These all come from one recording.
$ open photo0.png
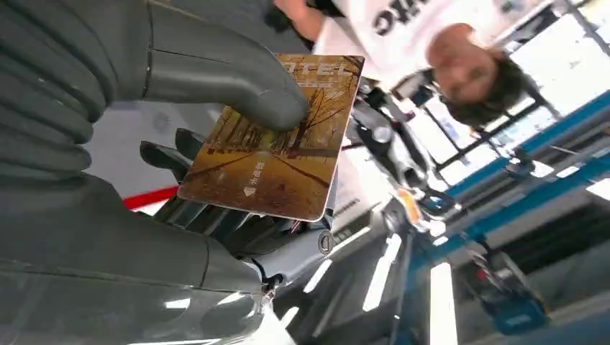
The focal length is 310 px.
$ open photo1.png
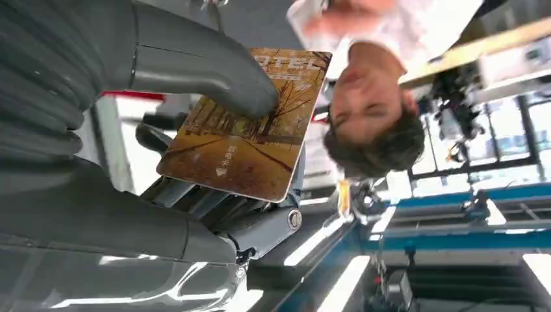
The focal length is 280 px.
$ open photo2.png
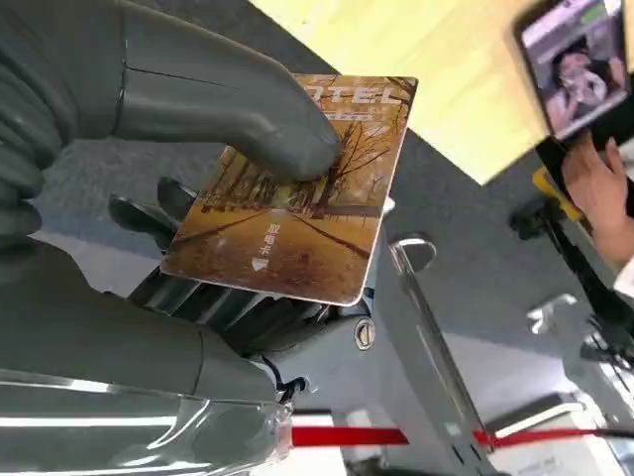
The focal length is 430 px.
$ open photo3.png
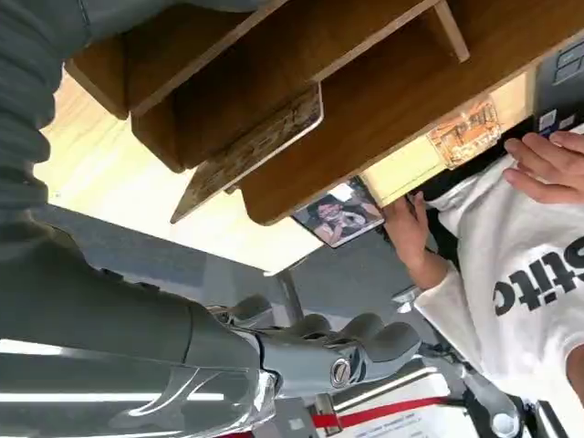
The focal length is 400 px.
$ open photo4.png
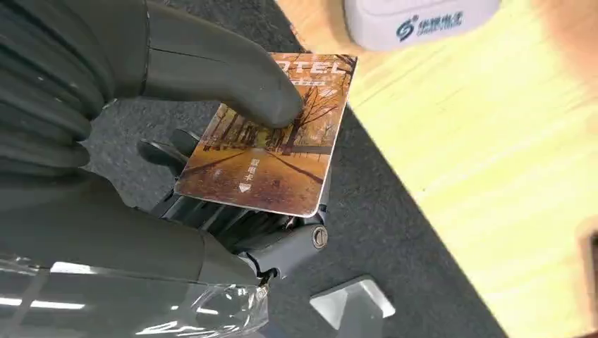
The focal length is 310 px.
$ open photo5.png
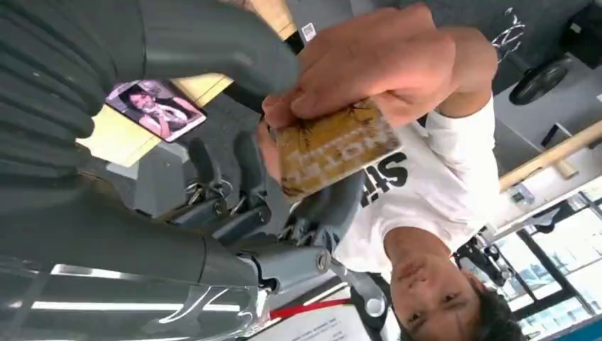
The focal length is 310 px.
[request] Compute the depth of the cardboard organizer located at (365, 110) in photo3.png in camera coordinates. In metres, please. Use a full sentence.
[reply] From where the picture was taken, the cardboard organizer located at (365, 110) in photo3.png is about 0.15 metres away.
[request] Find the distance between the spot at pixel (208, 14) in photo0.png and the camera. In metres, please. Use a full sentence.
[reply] The distance from the camera to the spot at pixel (208, 14) in photo0.png comes out to 1.68 metres.
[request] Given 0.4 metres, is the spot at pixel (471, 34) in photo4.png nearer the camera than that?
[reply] yes
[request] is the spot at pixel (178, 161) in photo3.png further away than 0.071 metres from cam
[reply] yes
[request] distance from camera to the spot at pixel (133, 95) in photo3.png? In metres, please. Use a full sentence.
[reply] As far as I can tell, the spot at pixel (133, 95) in photo3.png is 0.14 metres from the camera.
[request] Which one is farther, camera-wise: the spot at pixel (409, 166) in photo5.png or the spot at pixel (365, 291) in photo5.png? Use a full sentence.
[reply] When the spot at pixel (409, 166) in photo5.png and the spot at pixel (365, 291) in photo5.png are compared by camera distance, the farther is the spot at pixel (365, 291) in photo5.png.
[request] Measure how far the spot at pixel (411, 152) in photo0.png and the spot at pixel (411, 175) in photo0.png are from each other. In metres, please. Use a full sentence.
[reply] From the spot at pixel (411, 152) in photo0.png to the spot at pixel (411, 175) in photo0.png it is 0.16 metres.
